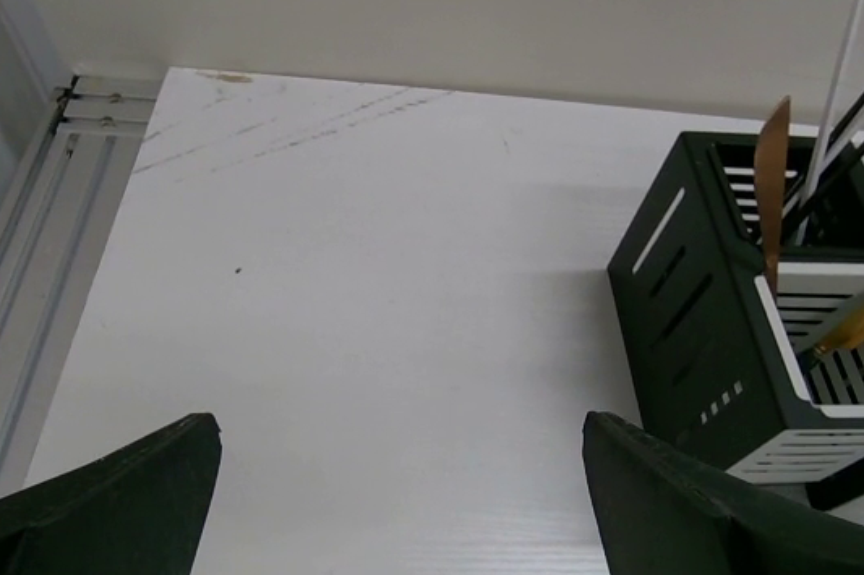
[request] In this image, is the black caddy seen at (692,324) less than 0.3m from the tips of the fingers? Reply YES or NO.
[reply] YES
